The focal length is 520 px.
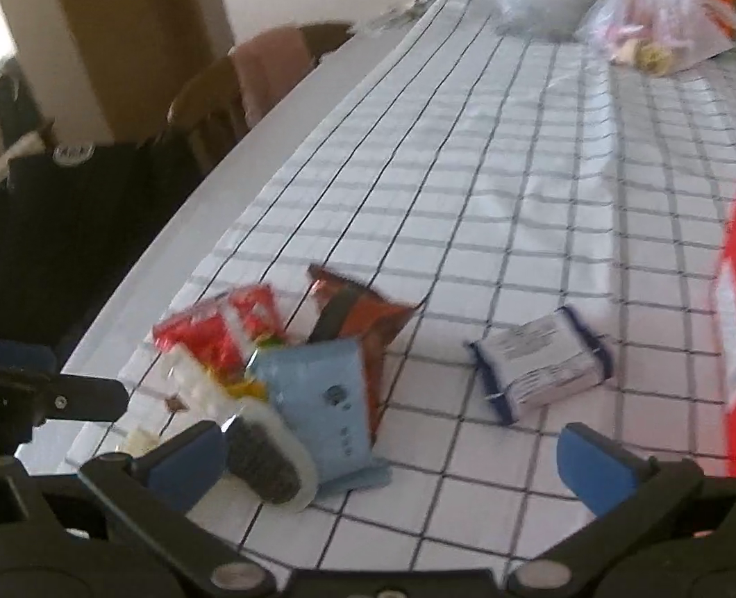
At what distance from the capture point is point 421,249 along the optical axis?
412mm

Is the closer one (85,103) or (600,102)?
(600,102)

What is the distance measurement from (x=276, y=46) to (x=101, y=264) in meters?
0.53

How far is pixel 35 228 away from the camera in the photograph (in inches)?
27.10

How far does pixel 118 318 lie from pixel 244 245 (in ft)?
0.44

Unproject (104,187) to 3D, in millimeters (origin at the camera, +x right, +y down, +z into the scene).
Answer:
(-434, -183, 759)

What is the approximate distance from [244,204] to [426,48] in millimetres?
461

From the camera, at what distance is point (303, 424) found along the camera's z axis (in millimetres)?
276

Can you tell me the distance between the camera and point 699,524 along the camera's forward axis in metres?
0.07

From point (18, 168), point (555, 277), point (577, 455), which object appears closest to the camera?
point (577, 455)

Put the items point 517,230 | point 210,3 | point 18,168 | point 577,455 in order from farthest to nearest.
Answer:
point 210,3
point 18,168
point 517,230
point 577,455

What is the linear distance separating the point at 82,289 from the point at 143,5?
2165mm

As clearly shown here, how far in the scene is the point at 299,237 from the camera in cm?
45.6

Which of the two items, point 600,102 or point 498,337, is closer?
point 498,337

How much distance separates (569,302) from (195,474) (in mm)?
298

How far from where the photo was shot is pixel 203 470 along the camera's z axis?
0.11 m

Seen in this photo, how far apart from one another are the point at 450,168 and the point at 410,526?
13.73 inches

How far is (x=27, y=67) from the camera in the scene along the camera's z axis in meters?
1.57

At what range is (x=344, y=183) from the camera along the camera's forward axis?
509 millimetres

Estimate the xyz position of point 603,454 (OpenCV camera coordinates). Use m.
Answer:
(0.049, 0.032, 0.096)

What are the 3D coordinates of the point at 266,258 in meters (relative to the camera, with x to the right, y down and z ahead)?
(-0.089, -0.036, 0.444)

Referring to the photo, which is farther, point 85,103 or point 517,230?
point 85,103

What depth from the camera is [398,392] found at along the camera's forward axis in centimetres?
31.8
